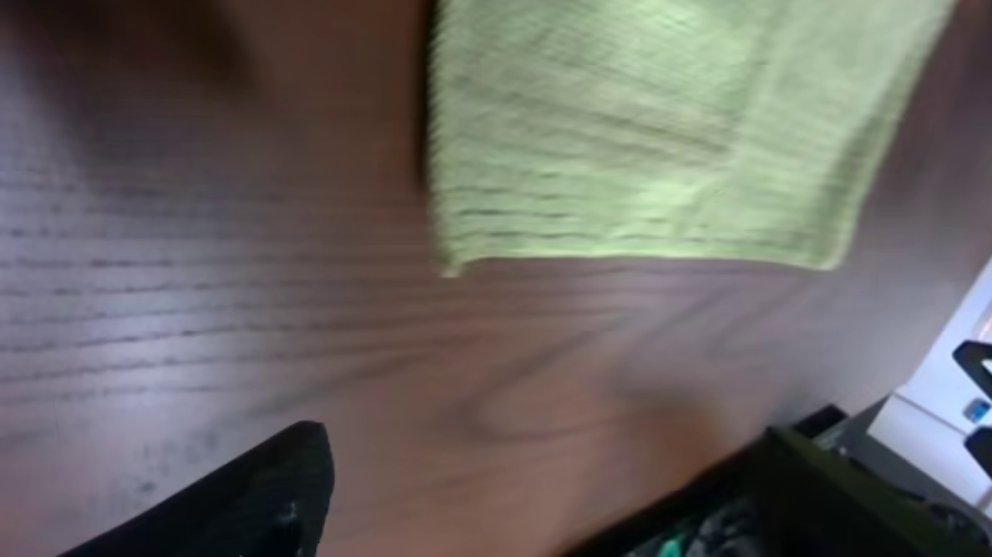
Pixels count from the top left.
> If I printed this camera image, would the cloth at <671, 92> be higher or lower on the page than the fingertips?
Higher
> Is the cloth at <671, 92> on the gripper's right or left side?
Right
